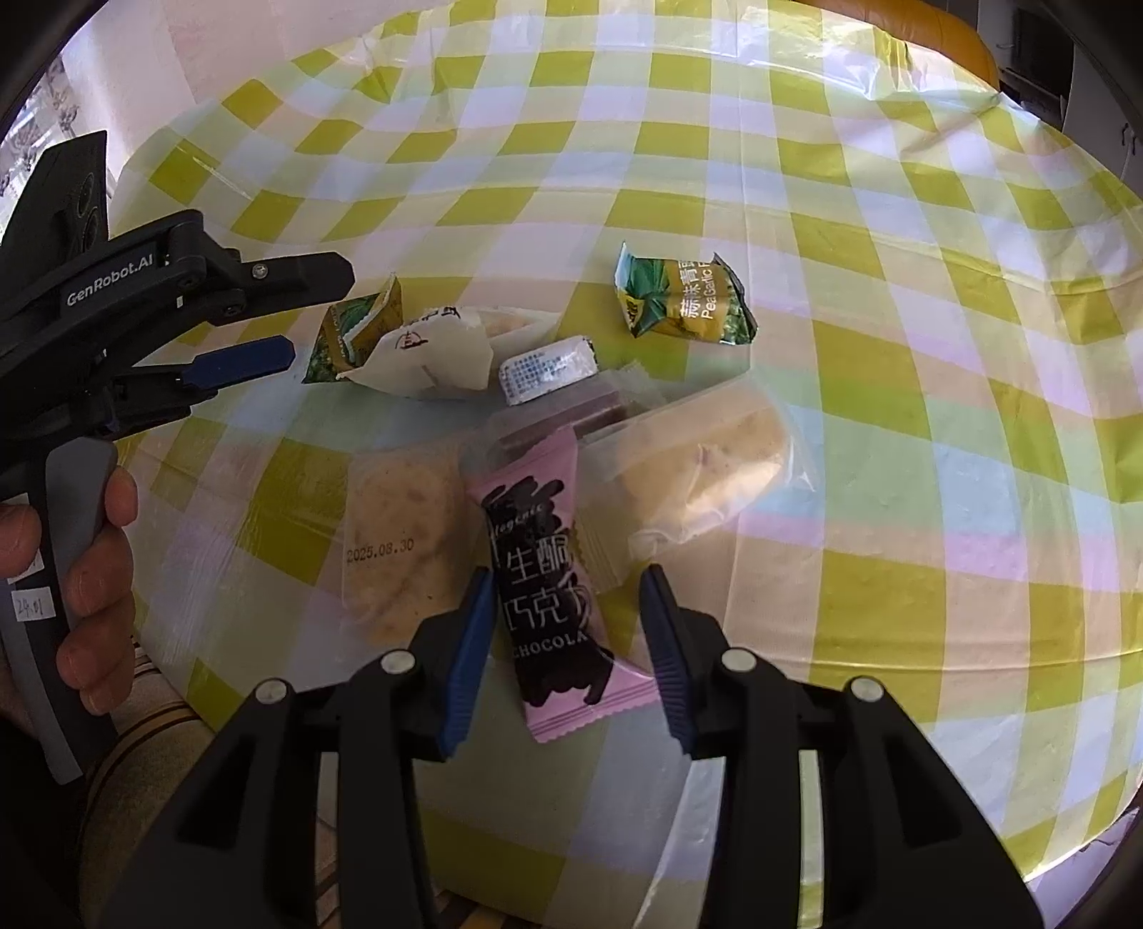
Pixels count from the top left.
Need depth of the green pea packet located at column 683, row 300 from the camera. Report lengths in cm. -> 15.8 cm.
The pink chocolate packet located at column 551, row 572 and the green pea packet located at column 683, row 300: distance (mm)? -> 114 mm.
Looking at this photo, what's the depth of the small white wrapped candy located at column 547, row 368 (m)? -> 0.147 m.
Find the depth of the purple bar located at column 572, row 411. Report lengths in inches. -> 5.7 in.
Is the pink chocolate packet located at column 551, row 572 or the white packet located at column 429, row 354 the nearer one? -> The pink chocolate packet.
